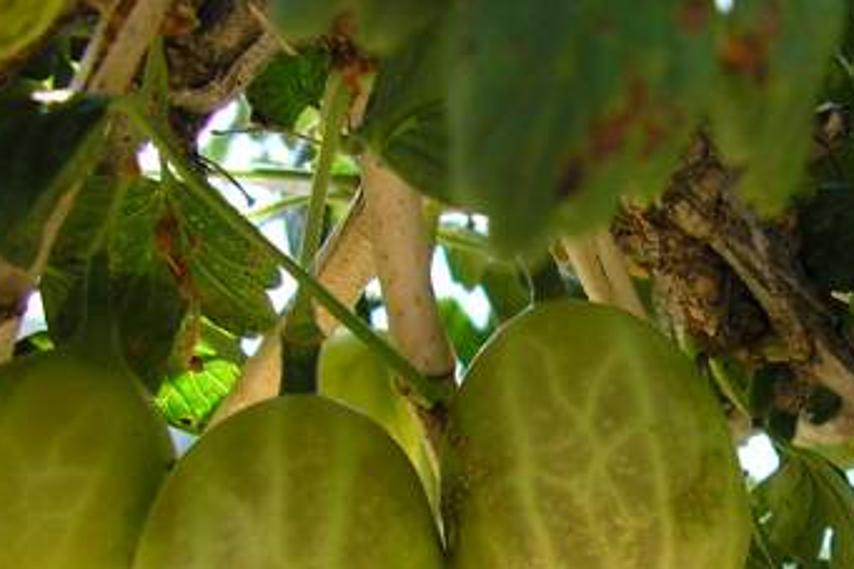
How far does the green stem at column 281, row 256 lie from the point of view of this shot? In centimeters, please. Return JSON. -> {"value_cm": 16.9}
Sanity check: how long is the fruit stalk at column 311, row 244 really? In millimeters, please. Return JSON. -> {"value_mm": 20}
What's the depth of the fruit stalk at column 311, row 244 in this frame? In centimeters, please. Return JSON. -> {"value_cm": 18.2}
